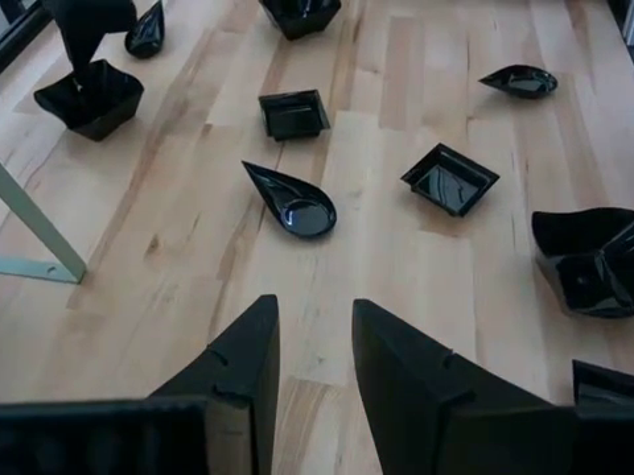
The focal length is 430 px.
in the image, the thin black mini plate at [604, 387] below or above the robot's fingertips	below
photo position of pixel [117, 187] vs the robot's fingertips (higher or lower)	higher
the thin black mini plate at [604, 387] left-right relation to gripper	right
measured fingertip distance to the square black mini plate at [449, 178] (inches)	12.2
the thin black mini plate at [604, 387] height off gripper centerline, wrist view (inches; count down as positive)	4.9
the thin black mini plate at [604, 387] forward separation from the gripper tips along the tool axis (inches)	5.0
